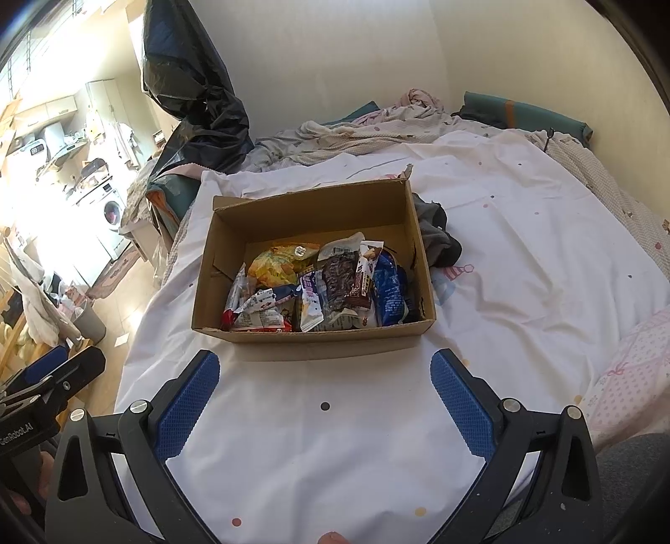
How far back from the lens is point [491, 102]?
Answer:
90 cm
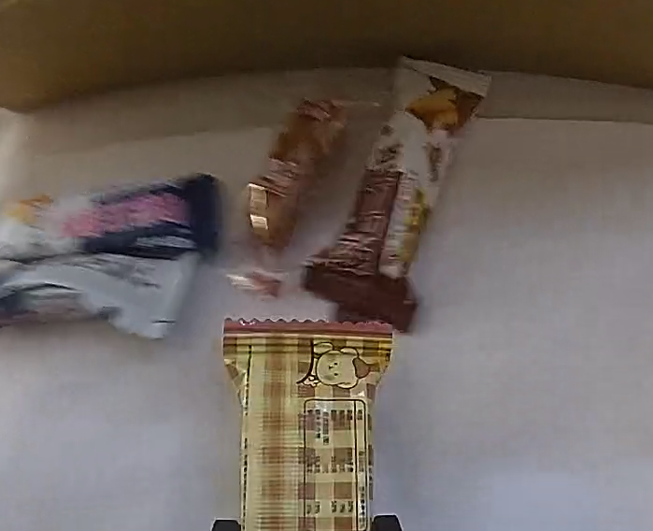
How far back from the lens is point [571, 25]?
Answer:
14 cm
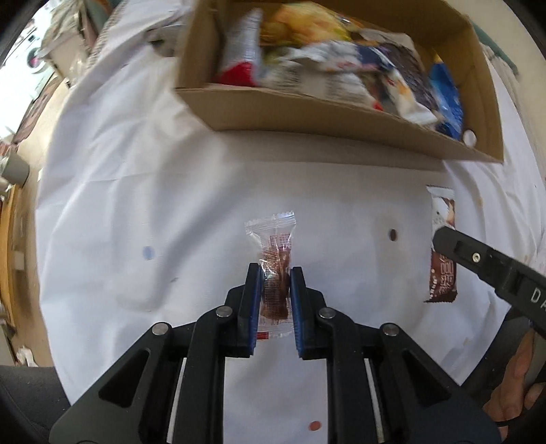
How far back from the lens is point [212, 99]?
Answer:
9 cm
